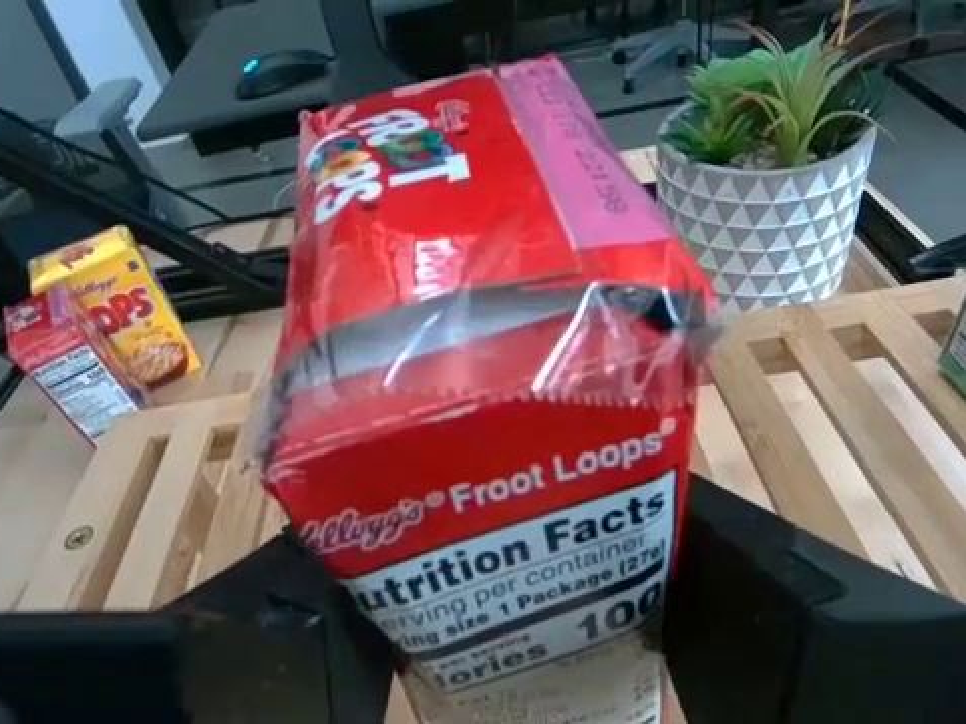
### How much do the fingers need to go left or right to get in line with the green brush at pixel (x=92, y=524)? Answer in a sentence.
This image doesn't seem to have a green brush in it.

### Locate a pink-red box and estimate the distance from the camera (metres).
(x=481, y=342), 0.057 metres

